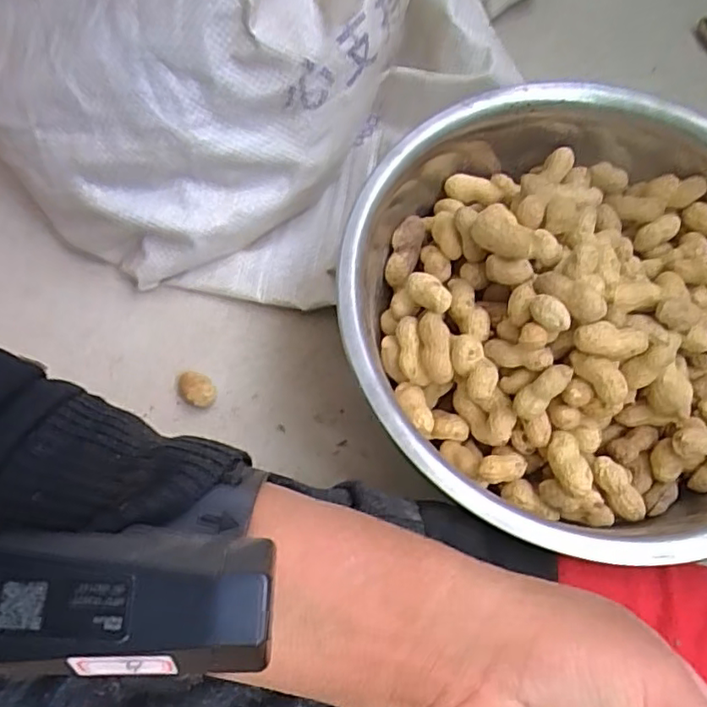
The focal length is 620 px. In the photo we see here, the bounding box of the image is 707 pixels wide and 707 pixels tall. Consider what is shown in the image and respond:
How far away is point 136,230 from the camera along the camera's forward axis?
1.234 feet

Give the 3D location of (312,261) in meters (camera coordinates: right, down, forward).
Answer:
(-0.026, -0.059, 0.409)

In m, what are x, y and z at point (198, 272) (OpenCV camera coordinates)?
(-0.097, -0.050, 0.400)

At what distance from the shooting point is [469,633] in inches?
7.02

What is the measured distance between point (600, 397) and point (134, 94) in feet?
0.927

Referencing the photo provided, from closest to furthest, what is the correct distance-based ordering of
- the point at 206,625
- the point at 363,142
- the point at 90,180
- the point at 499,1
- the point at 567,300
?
the point at 206,625 < the point at 567,300 < the point at 90,180 < the point at 363,142 < the point at 499,1

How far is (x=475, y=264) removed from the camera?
0.345 meters

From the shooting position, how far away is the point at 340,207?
0.433m

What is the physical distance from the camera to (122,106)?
0.335m

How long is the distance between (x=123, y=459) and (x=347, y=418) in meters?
0.195

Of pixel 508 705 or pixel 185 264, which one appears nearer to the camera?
pixel 508 705

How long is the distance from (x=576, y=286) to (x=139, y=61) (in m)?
0.244

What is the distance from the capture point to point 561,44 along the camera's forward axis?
58.8 cm

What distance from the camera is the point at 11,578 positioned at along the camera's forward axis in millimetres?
145

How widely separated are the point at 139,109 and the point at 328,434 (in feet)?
0.661

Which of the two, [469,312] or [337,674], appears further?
[469,312]

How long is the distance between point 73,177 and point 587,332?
0.290 meters

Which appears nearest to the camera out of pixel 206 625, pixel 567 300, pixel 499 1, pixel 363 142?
pixel 206 625

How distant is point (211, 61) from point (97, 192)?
0.101 metres

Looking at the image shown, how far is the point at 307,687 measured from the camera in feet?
0.616

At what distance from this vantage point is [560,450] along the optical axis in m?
0.309

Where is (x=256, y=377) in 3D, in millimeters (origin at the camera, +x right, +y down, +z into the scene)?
(-59, 16, 384)
